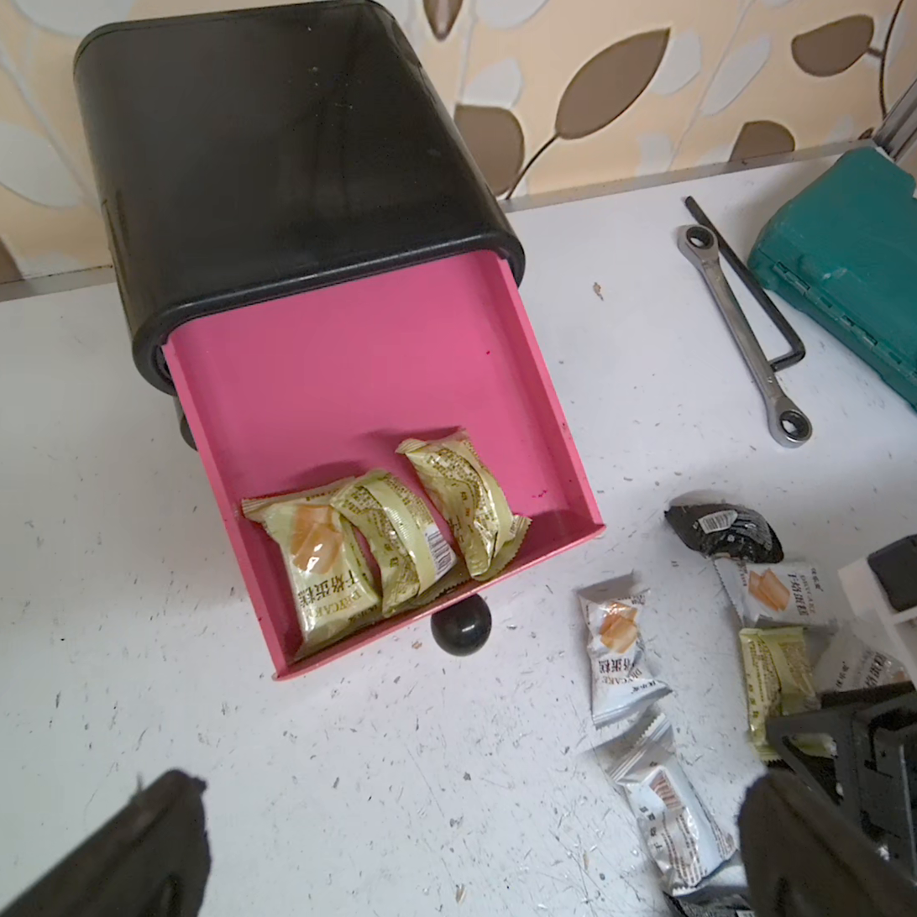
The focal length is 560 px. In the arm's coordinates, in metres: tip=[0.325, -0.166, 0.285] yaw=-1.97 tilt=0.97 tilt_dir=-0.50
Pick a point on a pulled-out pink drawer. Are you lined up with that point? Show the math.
Pulled-out pink drawer: pixel (372, 372)
Going straight down, the gripper lands at: (416, 801)
Offset right in the image ≈ -0.039 m
Offset up in the image ≈ 0.192 m
Image right, in the arm's axes = (cos(yaw), sin(yaw)) = (cos(-1.97), sin(-1.97)) = (-0.389, -0.921)
Image up, in the arm's axes = (-sin(yaw), cos(yaw)) = (0.921, -0.389)
Move = offset right × image right + offset up × image up = -0.039 × (-0.389, -0.921) + 0.192 × (0.921, -0.389) = (0.192, -0.039) m
New position = tip + move = (0.325, -0.166) + (0.192, -0.039) = (0.517, -0.205) m
Distance to move = √(0.192² + (-0.039)²) = 0.196 m
Lined up (within 0.02 m)? 0.196 ≥ 0.02, so no
